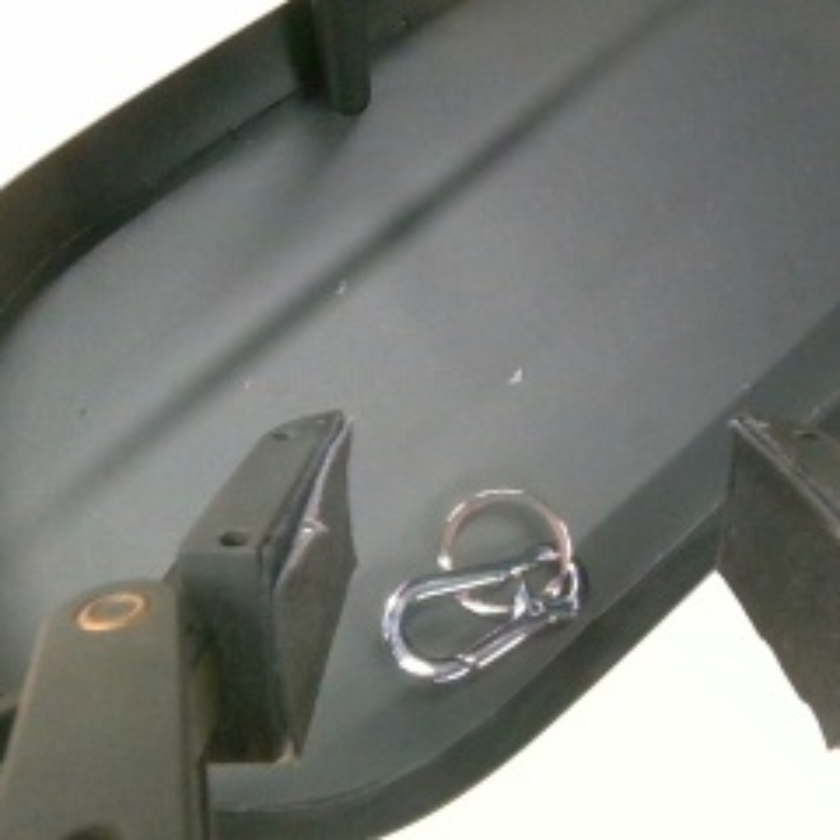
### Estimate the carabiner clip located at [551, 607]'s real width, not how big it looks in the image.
About 2.2 centimetres across.

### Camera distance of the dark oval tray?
The dark oval tray sits about 20.3 centimetres away.

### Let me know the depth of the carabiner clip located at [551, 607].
Approximately 17.7 centimetres.

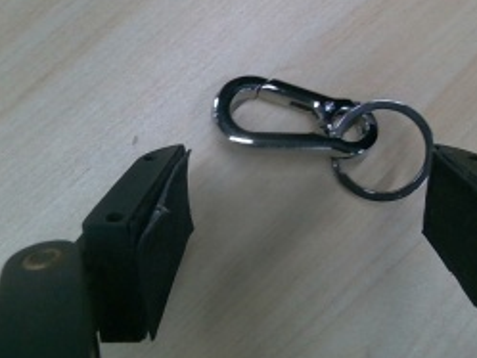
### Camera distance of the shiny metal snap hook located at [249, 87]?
The shiny metal snap hook located at [249, 87] sits about 12.2 centimetres away.

